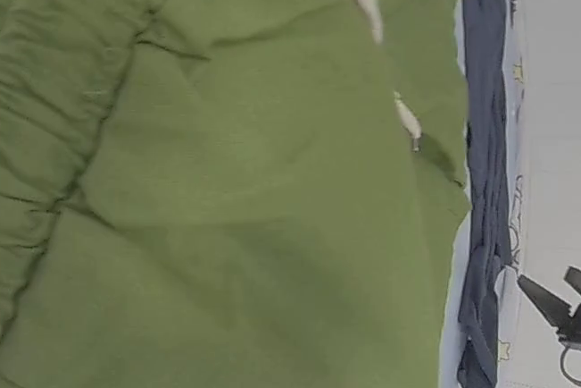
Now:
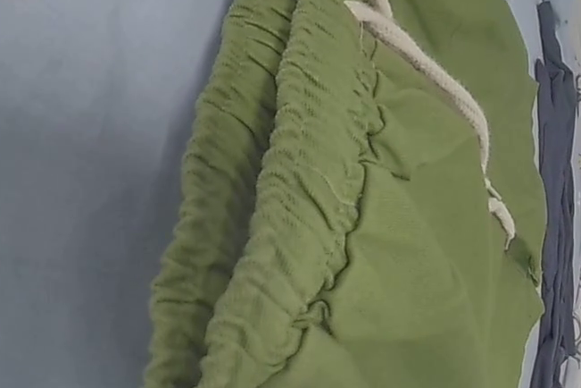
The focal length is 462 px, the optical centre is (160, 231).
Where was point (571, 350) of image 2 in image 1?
[508, 259]
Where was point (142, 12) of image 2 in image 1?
out of view
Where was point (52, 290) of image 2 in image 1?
out of view
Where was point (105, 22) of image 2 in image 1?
out of view
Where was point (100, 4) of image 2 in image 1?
out of view
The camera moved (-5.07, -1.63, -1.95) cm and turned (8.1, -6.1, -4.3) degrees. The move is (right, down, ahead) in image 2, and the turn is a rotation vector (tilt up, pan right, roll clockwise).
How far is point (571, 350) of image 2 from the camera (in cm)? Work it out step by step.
In image 1: (508, 259)
Lens distortion: too large to triangulate
Estimated depth ≈ 65.1 cm
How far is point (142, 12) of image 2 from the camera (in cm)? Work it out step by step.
In image 1: out of view, so can't triangulate
Estimated depth ≈ 12.1 cm
